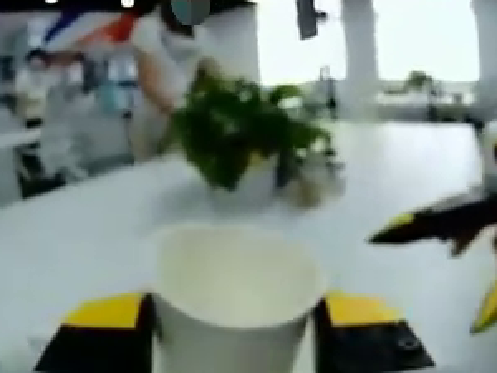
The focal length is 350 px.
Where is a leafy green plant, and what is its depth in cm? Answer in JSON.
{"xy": [232, 125], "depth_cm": 72.6}
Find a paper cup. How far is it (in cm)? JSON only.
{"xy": [237, 292], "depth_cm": 9.8}
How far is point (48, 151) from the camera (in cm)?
250.0
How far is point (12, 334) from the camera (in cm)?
37.7
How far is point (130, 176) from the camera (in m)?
1.19
